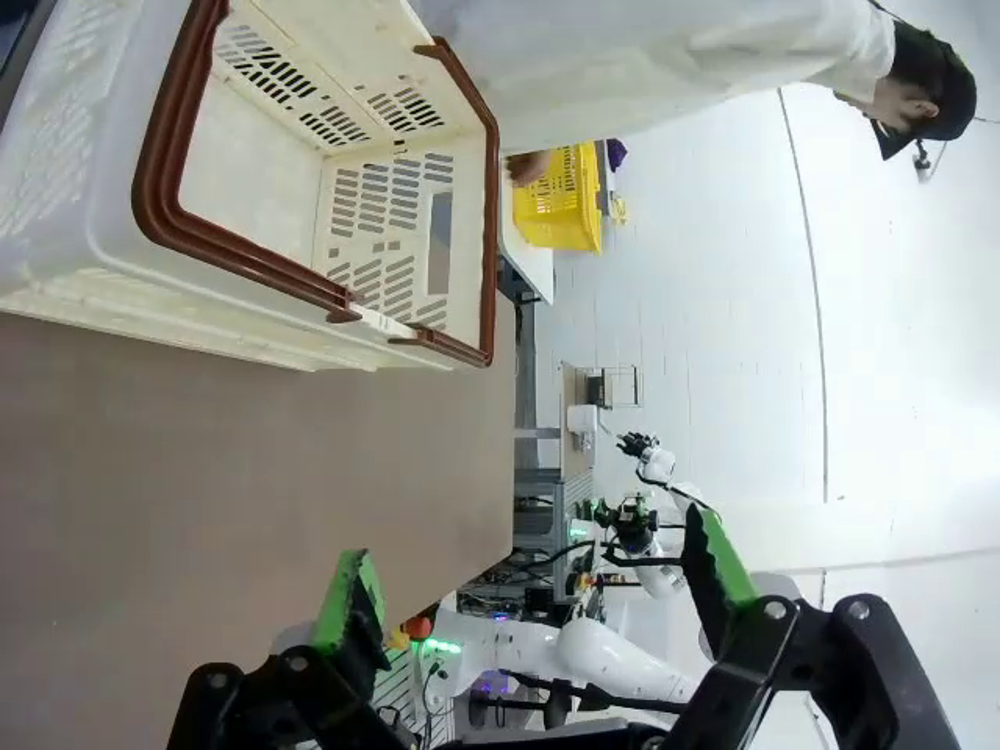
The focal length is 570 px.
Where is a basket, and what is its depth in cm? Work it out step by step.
Location: (557, 214)
Endpoints: (514, 197), (596, 197)
Size in pixels = 596 - 514 = 82 px
Real size ≈ 21.0 cm
Distance = focal length · real size / size in pixels = 570 · 21.0 / 82 = 146.0 cm
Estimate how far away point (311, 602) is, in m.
0.55
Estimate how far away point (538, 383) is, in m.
4.82
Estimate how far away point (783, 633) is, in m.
0.09
